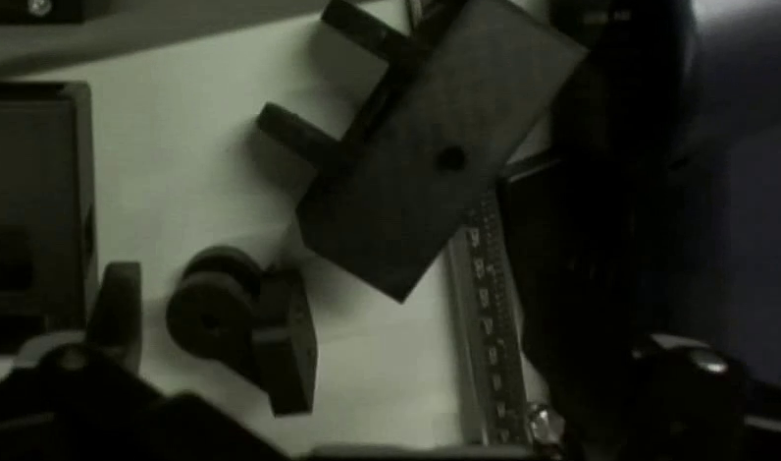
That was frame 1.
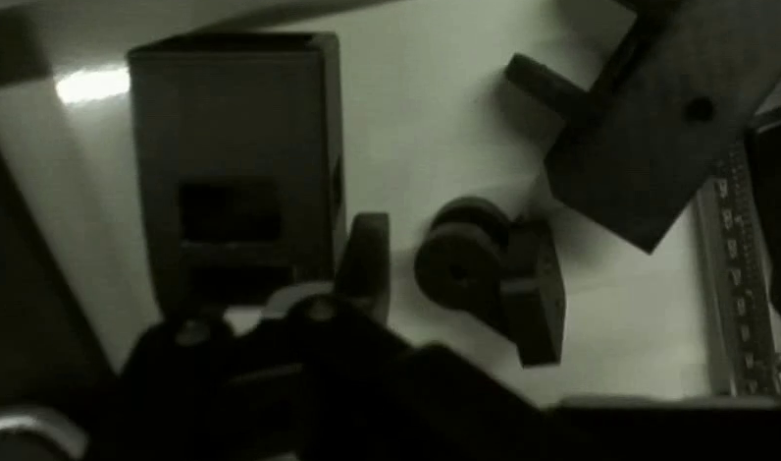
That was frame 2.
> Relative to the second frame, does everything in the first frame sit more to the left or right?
left
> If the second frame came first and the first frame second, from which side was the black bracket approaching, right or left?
right
